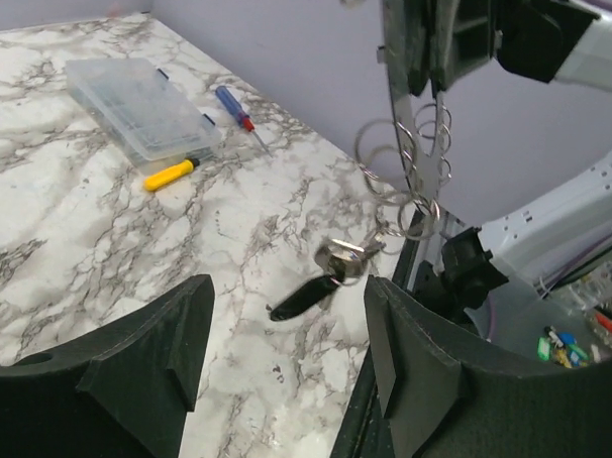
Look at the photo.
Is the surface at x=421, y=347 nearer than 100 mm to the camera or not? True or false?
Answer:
true
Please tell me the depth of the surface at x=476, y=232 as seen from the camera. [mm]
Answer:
about 544 mm
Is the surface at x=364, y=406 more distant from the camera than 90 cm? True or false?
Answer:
false
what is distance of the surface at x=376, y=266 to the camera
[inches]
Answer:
about 25 in
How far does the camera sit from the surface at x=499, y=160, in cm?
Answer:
about 77 cm
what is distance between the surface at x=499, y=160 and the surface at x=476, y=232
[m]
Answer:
about 0.30 m
